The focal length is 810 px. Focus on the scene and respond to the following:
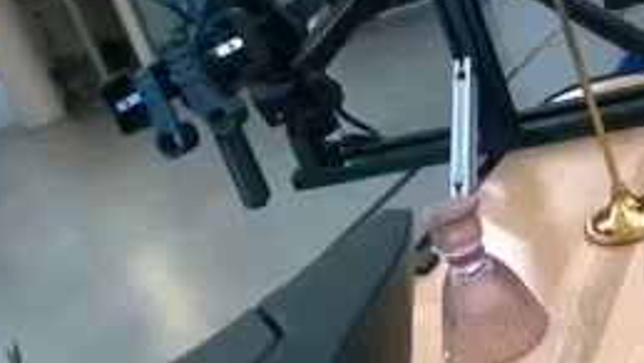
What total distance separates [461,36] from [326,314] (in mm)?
730

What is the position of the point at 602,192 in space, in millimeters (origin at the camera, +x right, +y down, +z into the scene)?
(228, 10, 629)

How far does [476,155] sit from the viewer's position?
76.1 cm

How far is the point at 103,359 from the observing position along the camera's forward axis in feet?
9.43

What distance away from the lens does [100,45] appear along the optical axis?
522.0cm

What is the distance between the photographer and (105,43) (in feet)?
17.10

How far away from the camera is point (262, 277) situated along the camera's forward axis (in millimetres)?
3038

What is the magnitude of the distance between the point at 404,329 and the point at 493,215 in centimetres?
59.9

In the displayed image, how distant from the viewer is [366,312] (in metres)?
0.08

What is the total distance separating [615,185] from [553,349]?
157 mm

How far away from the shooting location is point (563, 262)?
1.811 feet

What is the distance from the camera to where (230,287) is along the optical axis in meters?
3.04

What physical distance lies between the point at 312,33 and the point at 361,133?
0.461 ft

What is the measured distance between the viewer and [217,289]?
3050 millimetres

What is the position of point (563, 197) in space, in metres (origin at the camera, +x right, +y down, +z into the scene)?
(0.201, 0.014, 0.650)

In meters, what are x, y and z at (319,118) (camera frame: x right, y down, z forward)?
(0.000, -0.074, 0.928)
